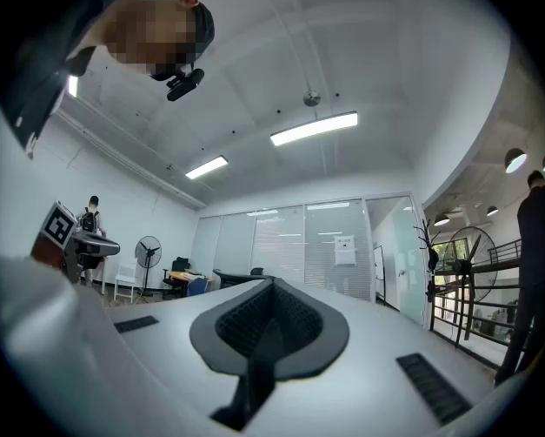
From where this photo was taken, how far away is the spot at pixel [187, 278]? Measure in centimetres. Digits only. 213.3
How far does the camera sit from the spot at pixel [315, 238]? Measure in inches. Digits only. 87.3
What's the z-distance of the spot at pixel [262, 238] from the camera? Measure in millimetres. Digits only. 2653
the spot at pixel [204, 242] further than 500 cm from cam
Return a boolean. False
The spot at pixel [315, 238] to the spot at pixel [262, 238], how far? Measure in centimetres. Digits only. 103.9
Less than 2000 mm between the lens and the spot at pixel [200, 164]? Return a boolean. False
